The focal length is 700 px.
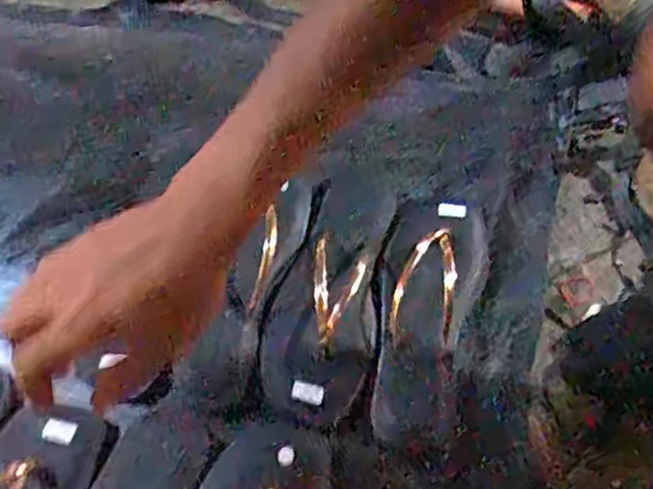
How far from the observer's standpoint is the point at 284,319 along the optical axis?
0.595m

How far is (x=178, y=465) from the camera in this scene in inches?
20.78

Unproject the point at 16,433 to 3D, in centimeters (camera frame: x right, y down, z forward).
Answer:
(-23.4, 14.2, 52.9)

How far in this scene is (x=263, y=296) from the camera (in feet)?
1.961

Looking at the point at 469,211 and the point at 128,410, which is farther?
the point at 469,211

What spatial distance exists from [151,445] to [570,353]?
0.359 m

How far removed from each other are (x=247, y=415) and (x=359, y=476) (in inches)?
4.02

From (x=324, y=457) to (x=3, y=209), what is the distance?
378 mm

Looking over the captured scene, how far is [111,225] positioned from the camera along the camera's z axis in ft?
2.059

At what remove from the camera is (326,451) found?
56.1 centimetres

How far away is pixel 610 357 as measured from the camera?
1.990ft

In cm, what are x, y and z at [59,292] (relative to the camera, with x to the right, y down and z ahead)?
(-23.3, 4.2, 61.2)

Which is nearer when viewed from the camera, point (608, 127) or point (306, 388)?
point (306, 388)

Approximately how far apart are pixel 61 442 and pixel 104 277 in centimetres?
14.8

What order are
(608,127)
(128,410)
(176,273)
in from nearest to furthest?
(128,410), (176,273), (608,127)

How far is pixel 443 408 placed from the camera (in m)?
0.589

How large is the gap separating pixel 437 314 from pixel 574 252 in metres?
0.154

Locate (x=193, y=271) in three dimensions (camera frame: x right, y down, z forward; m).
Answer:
(-0.116, 0.024, 0.609)

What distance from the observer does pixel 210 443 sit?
0.540 m

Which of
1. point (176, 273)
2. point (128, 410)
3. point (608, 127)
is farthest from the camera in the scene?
point (608, 127)

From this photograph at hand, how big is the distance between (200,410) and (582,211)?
397 mm

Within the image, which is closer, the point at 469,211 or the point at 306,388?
the point at 306,388

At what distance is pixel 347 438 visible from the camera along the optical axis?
56.8 cm
